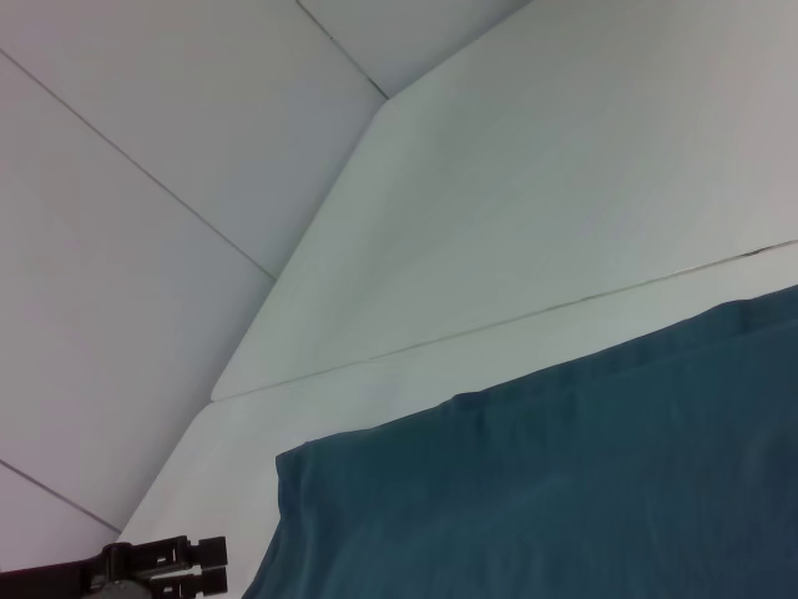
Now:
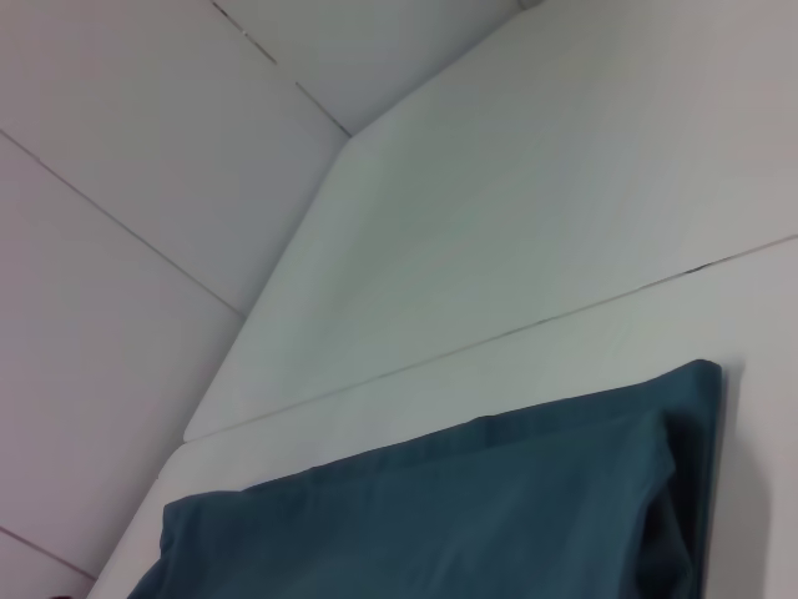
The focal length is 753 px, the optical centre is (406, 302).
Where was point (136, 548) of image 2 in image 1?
[162, 505]
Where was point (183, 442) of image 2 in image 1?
[211, 401]
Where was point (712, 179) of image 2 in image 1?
[778, 158]
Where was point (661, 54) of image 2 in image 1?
[723, 23]
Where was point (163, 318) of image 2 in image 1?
[194, 278]
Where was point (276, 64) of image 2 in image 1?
[313, 21]
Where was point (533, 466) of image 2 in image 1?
[574, 449]
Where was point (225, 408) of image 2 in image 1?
[253, 371]
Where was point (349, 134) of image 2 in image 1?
[386, 95]
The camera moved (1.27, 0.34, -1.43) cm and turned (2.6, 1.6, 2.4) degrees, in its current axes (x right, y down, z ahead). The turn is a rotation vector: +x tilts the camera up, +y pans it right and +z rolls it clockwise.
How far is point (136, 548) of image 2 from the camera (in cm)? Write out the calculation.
In image 1: (162, 505)
Lens distortion: small
With the camera's turn undone = (162, 505) rotated by (-2.6, -1.6, -2.4) degrees = (145, 555)
Disparity in x = 145 − 136 = 9 px, too small to triangulate
Estimated depth ≈ 82.5 cm
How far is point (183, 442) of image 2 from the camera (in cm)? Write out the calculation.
In image 1: (211, 401)
Lens distortion: small
With the camera's turn undone = (211, 401) rotated by (-2.6, -1.6, -2.4) degrees = (192, 446)
Disparity in x = 192 − 183 = 9 px, too small to triangulate
Estimated depth ≈ 93.1 cm
